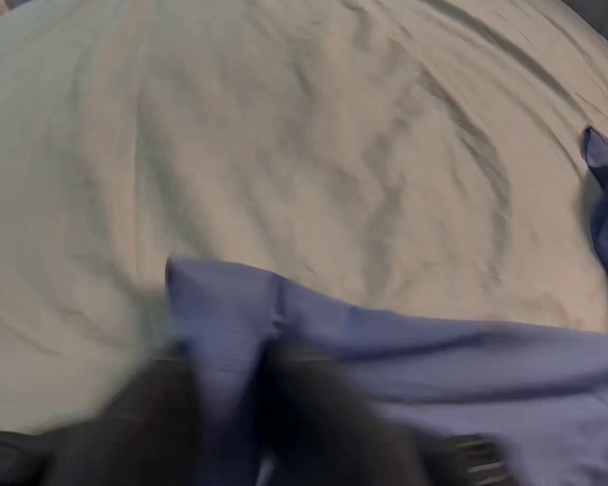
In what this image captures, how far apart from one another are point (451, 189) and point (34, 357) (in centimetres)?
22.0

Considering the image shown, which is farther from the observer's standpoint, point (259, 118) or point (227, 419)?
point (259, 118)

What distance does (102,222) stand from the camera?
122 mm

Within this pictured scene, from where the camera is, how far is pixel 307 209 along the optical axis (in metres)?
0.136

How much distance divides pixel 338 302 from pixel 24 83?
1.049ft

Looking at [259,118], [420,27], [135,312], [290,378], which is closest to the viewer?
[290,378]

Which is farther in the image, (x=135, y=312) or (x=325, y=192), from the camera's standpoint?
(x=325, y=192)

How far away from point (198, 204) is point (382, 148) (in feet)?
0.330

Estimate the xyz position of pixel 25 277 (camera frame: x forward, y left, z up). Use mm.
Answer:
(105, 135, -23)

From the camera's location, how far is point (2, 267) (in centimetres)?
10.4

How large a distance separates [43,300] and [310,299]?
0.122 metres

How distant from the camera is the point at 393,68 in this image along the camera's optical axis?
19.1 cm

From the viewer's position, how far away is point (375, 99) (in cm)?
17.3

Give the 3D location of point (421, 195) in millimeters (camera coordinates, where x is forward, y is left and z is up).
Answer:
(146, -60, 22)

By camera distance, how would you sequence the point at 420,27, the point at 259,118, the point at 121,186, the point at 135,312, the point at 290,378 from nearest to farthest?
the point at 290,378 → the point at 135,312 → the point at 121,186 → the point at 259,118 → the point at 420,27

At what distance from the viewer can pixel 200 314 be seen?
0.106 metres

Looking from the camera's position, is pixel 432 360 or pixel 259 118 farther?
pixel 259 118

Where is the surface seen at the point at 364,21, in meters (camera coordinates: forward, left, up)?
(0.221, -0.065, 0.193)

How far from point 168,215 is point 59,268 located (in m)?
0.061

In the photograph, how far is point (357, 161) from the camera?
150 mm

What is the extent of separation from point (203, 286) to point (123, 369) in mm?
48

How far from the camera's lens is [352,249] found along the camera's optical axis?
13.0 cm

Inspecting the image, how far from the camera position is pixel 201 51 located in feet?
0.605
